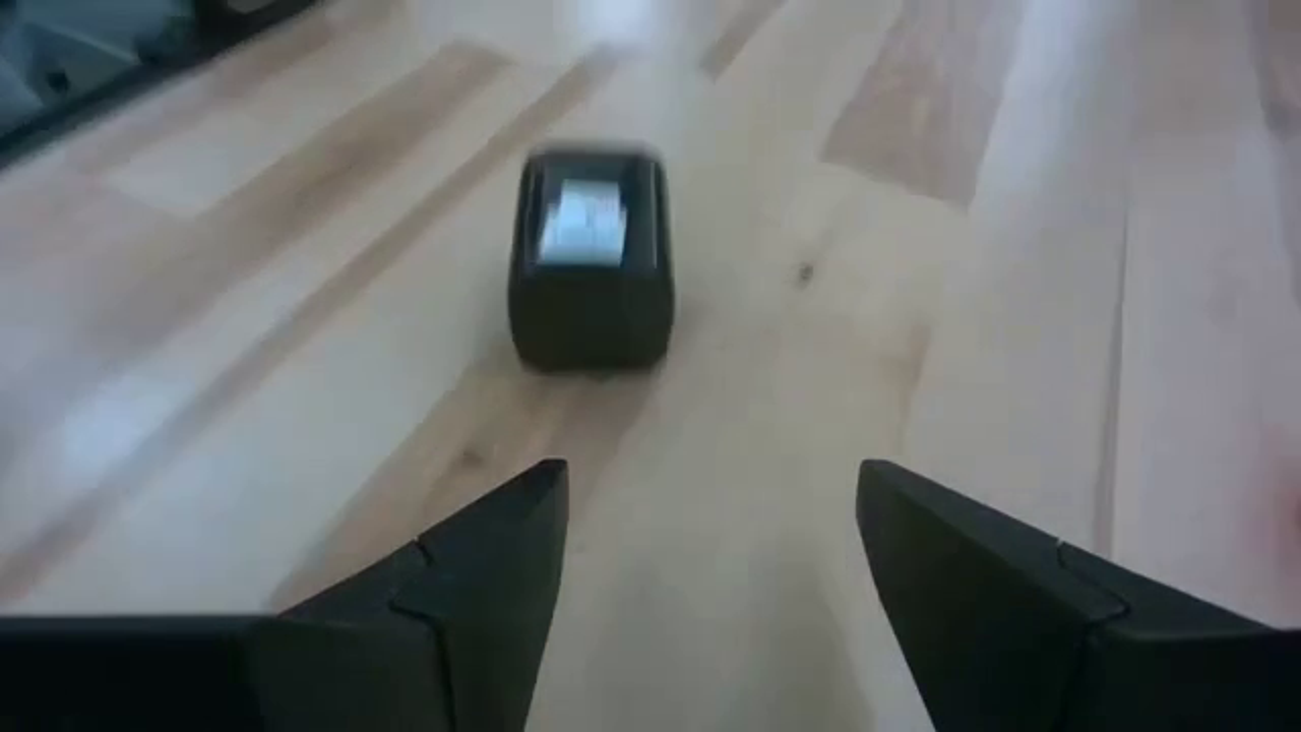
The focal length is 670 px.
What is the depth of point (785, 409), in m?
0.14
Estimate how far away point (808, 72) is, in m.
0.23
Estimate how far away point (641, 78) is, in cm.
22.0
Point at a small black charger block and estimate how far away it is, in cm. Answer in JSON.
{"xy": [590, 257], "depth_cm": 12.3}
